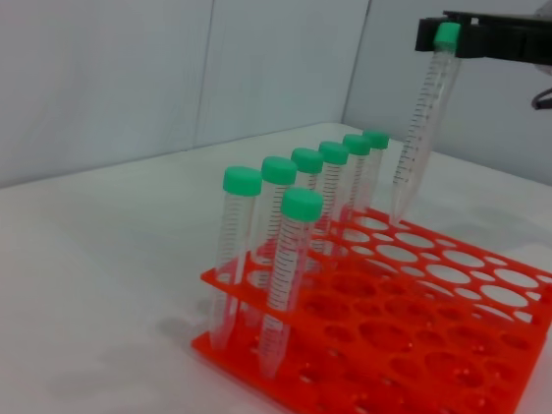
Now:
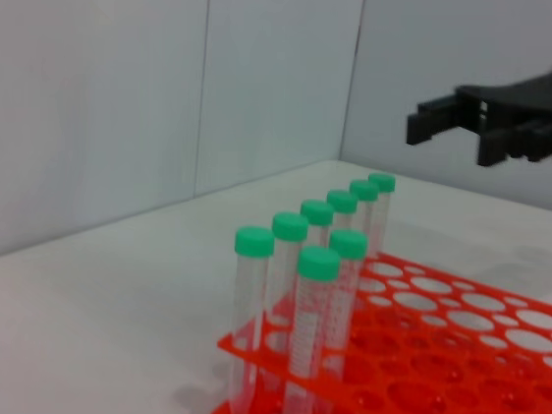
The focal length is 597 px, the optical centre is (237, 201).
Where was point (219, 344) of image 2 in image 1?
[202, 277]
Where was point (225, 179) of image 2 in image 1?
[225, 133]
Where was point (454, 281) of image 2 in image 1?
[436, 238]
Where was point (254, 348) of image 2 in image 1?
[236, 282]
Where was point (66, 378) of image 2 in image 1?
[56, 303]
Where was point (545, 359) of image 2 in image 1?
[517, 313]
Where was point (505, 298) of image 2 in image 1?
[484, 256]
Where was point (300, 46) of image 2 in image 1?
[308, 3]
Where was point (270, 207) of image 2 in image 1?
hidden
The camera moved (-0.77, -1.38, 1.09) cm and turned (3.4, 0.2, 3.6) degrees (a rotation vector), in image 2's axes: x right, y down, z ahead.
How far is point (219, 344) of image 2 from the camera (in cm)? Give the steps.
Match in image 1: (202, 277)
Lens distortion: small
Without the rotation = (202, 277) rotated by (-3.4, -0.2, -3.6) degrees = (206, 315)
Shift in y = 315 - 344 = -29 px
Pixels from centre = 315 - 201 = 114 px
Depth = (focal length * move down - pixels from centre * move ahead) / shift = (597 * (-1.38) - 114 * 1.09) / (-29) = (-823.86 - 124.26) / (-29) = -948.12 / (-29) = 32.7 cm
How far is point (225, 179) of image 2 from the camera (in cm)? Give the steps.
Match in image 1: (225, 133)
Lens distortion: small
Without the rotation = (225, 133) rotated by (-3.4, -0.2, -3.6) degrees = (220, 170)
Shift in y = 170 - 179 = -9 px, too small to triangulate
Depth ≈ 77.6 cm
